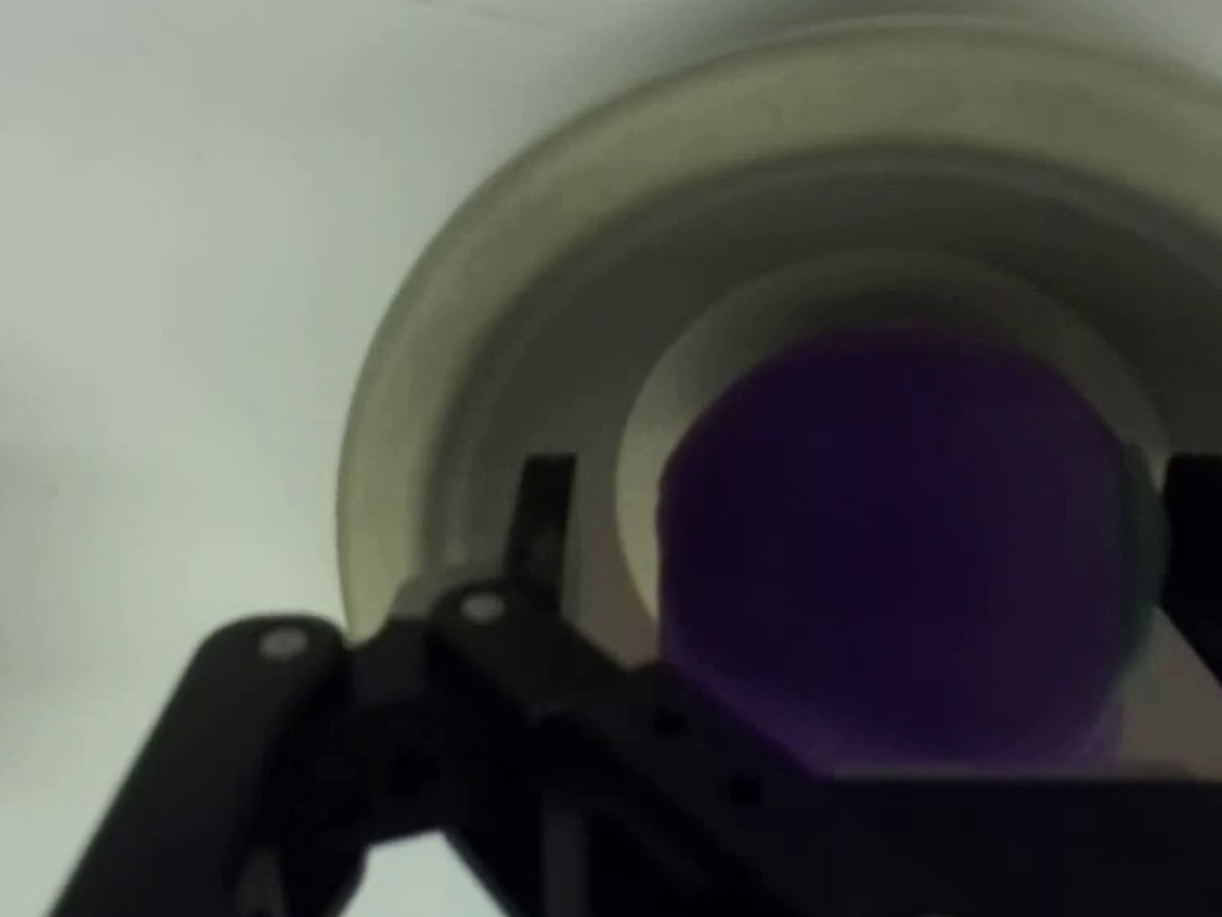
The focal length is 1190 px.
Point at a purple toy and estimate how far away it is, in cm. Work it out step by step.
Location: (902, 547)
Edge pixels: (661, 549), (1161, 549)
Size in the image = 1161 - 661 = 500 px
Real size: about 6.3 cm
Depth = focal length * real size / size in the image = 1190 * 6.3 / 500 = 15.0 cm
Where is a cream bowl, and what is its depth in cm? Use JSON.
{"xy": [951, 88], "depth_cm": 14.2}
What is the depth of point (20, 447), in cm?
22.7
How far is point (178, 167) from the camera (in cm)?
20.1
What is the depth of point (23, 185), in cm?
20.8
